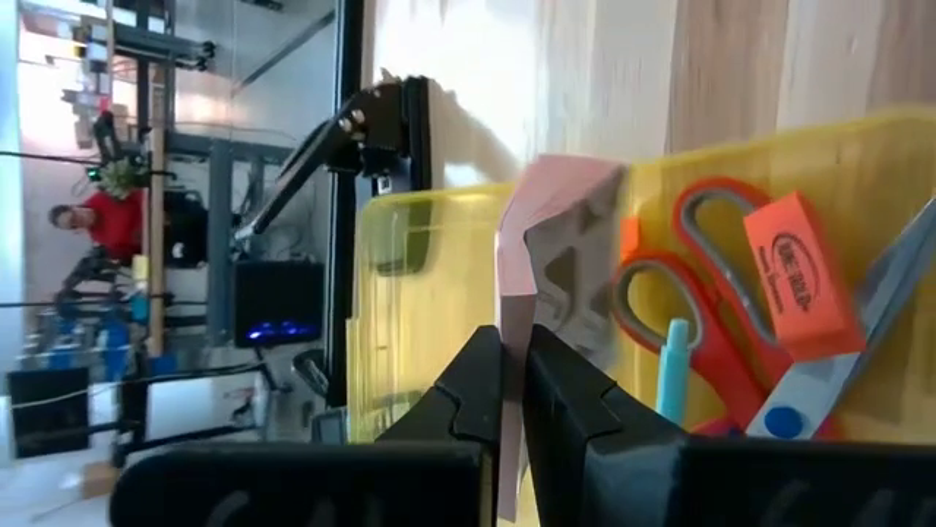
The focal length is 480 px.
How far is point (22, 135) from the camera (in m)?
3.012
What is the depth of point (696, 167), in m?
0.202
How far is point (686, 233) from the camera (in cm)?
18.6
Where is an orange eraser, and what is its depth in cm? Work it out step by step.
Location: (816, 324)
Endpoints: (772, 202), (828, 357)
Apparent span = √((828 − 772)² + (357 − 202)²) = 165 px
Real span ≈ 5.1 cm
Distance = focal length × real span ÷ apparent span = 480 × 5.1 ÷ 165 = 14.8 cm
